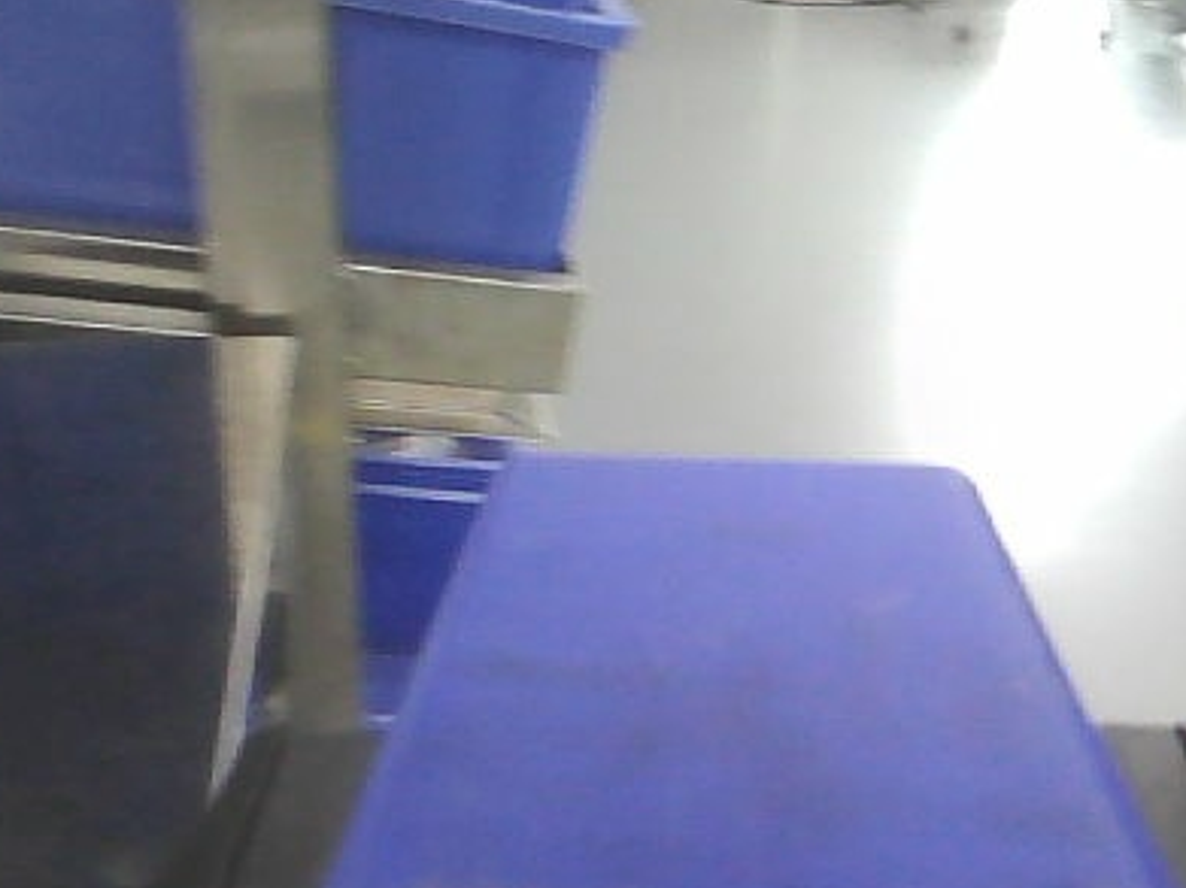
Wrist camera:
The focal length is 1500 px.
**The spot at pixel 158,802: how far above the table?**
0 mm.

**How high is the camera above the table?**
315 mm.

